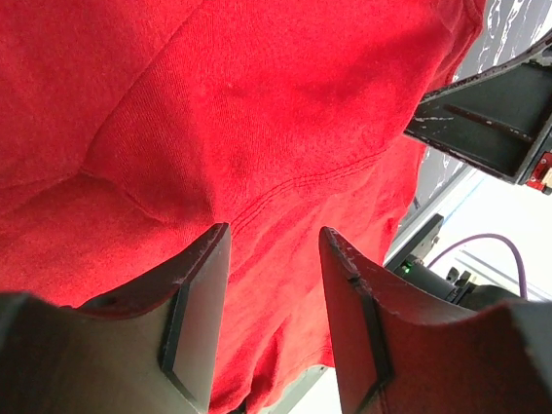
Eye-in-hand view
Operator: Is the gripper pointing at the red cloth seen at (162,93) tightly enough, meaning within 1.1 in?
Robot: nope
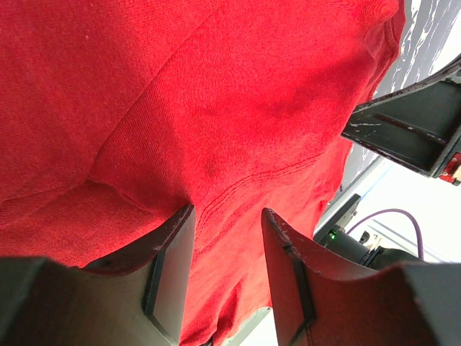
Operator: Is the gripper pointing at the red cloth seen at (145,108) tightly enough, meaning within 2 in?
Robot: nope
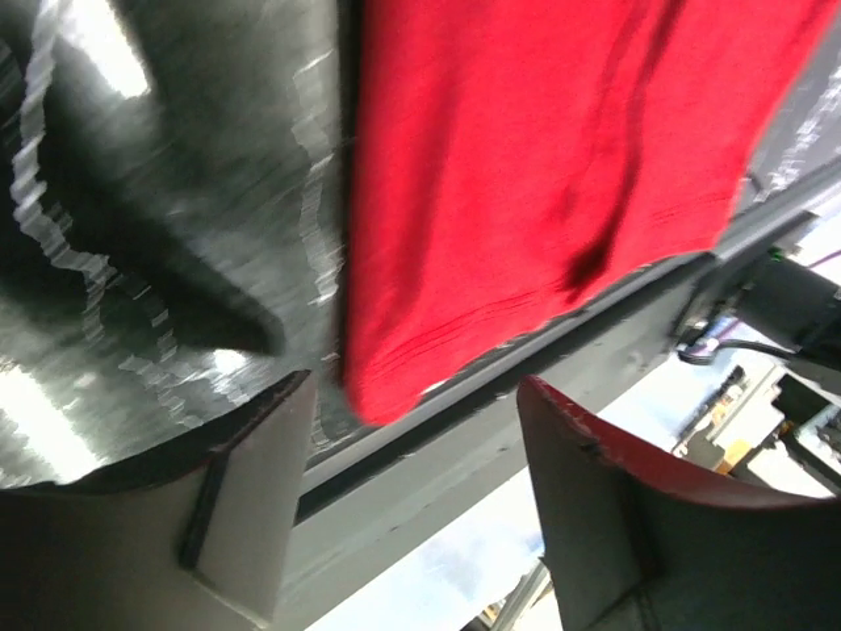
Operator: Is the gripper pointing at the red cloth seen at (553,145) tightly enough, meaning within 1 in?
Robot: nope
